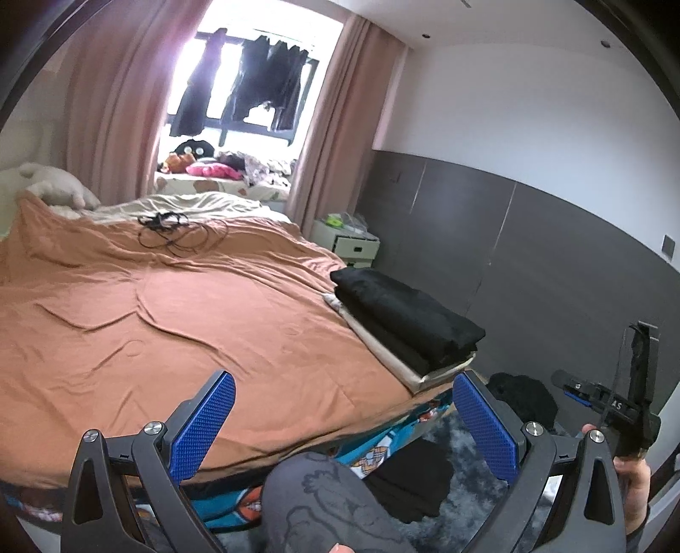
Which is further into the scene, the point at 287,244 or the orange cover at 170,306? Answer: point at 287,244
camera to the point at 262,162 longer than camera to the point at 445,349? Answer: yes
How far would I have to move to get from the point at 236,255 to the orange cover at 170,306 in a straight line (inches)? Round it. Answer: 17
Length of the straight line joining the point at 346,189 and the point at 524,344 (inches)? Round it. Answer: 69
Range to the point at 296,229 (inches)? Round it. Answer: 55
